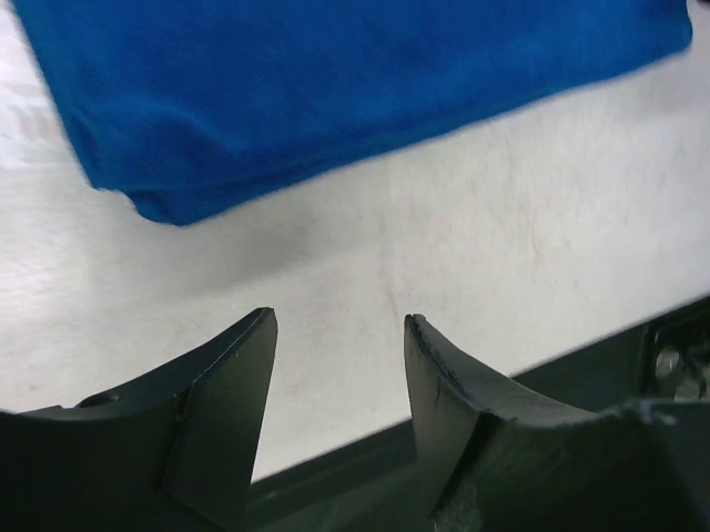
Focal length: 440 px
fingers to the towel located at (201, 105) how far
(Unit: mm) Answer in a sentence.

I'd put it at 104 millimeters.

